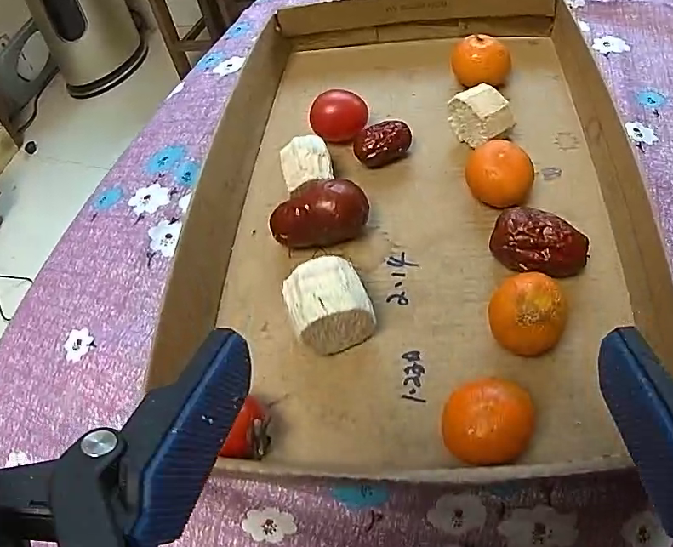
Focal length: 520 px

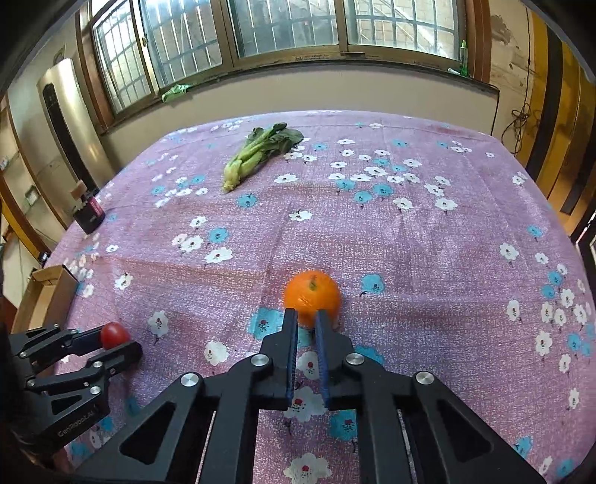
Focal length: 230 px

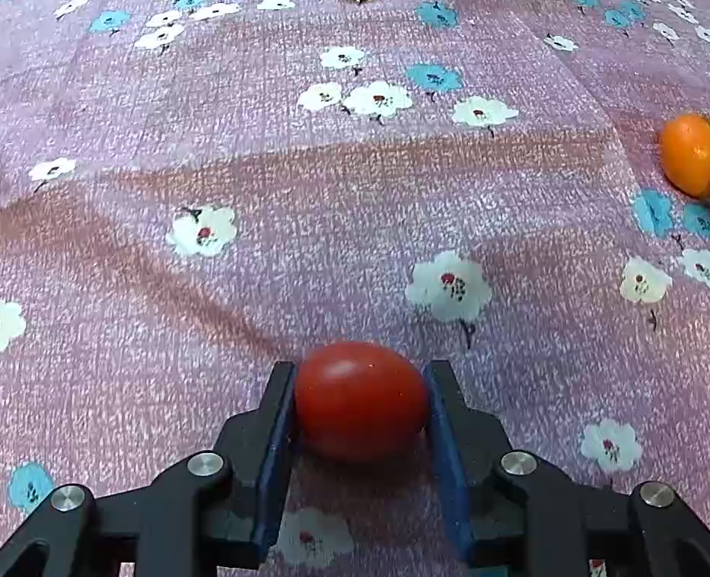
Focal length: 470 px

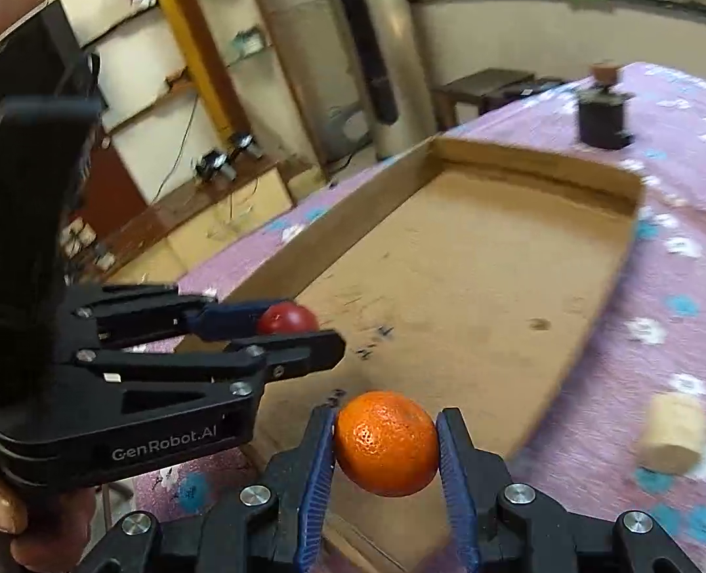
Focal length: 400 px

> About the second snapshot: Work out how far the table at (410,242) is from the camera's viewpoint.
About 6.7 inches.
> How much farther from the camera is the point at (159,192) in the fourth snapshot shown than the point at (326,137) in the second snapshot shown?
58.1 inches.
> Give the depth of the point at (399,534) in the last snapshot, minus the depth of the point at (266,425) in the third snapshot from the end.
2.0 inches.
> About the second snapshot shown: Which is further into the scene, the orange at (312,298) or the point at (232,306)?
The point at (232,306).
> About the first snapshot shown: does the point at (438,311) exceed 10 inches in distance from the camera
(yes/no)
No.
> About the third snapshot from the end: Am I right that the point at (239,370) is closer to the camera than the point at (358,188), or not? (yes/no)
Yes.
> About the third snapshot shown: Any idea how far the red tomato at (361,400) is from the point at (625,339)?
About 3.2 inches.
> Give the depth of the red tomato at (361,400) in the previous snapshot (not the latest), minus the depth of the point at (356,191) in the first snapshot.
-5.1 inches.
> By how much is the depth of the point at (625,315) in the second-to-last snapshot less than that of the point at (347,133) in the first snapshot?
5.3 inches.
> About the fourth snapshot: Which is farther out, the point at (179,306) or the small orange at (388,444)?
The point at (179,306).
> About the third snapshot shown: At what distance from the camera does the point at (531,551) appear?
About 2.3 inches.
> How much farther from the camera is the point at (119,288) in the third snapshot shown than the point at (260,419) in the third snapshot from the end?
1.2 inches.
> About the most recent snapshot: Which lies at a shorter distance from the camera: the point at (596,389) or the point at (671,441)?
The point at (671,441).
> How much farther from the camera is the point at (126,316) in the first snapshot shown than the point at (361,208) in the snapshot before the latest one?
3.6 inches.
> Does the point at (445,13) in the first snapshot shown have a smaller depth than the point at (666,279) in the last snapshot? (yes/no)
No.
